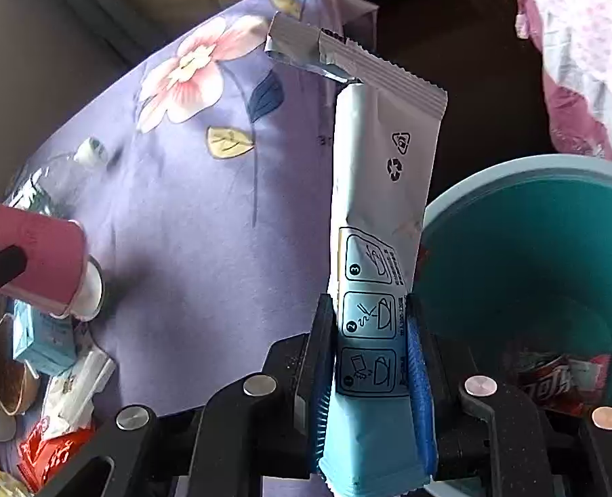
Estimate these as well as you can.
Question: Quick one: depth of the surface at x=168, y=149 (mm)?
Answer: 343 millimeters

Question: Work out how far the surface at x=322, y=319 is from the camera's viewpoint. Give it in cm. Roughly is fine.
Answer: 11 centimeters

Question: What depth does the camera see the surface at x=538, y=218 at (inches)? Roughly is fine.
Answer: 11 inches

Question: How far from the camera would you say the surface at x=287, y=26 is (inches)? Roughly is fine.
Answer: 4 inches

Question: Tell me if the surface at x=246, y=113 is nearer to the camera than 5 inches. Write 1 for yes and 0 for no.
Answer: 0

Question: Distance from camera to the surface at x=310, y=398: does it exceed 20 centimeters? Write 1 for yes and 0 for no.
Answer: 0

